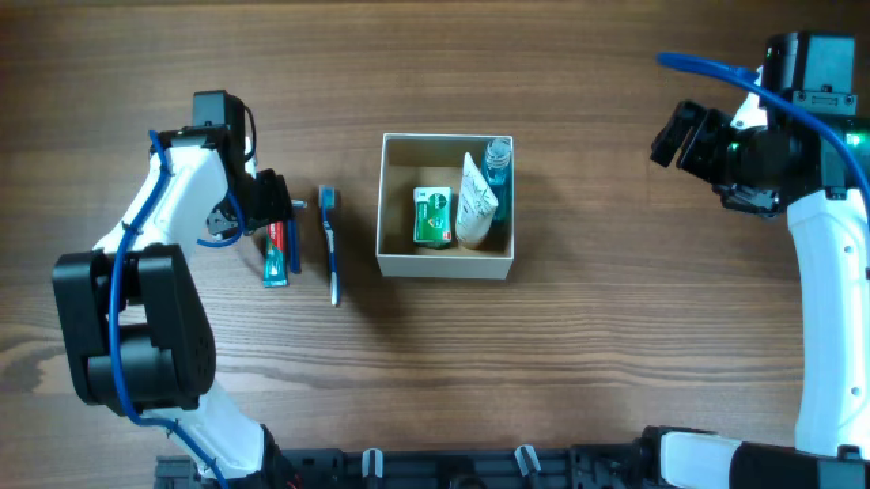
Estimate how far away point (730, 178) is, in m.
0.580
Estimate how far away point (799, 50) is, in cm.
49.2
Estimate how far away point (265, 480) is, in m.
0.680
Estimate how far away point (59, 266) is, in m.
0.460
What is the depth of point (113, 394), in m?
0.476
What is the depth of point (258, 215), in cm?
81.2
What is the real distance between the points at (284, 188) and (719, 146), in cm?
53.8
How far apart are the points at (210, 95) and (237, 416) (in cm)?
36.4
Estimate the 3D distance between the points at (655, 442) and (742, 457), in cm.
23.4
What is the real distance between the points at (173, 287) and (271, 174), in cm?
38.8
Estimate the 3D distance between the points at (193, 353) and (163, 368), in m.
0.024
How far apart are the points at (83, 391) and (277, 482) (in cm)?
30.4
